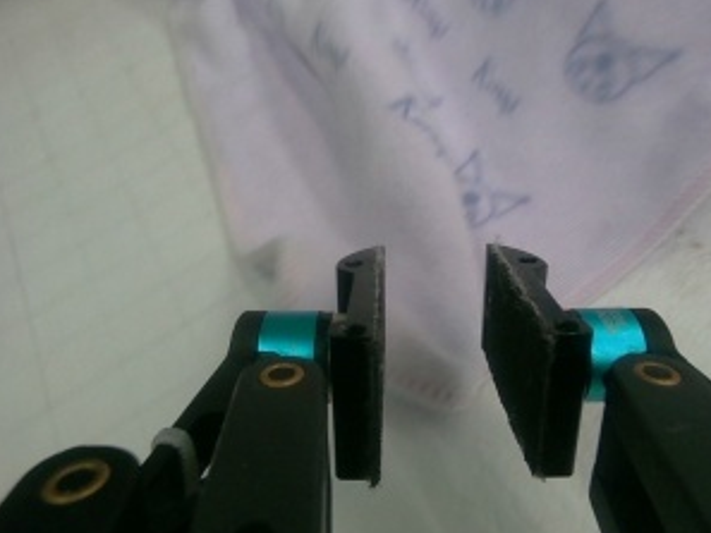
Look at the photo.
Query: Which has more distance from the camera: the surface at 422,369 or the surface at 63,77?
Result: surface at 63,77
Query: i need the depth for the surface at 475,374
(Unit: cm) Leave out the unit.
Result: 13.7
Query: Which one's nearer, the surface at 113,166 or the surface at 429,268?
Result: surface at 429,268
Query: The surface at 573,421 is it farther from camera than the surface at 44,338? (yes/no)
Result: no
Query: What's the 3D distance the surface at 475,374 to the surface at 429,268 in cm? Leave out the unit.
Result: 3.5
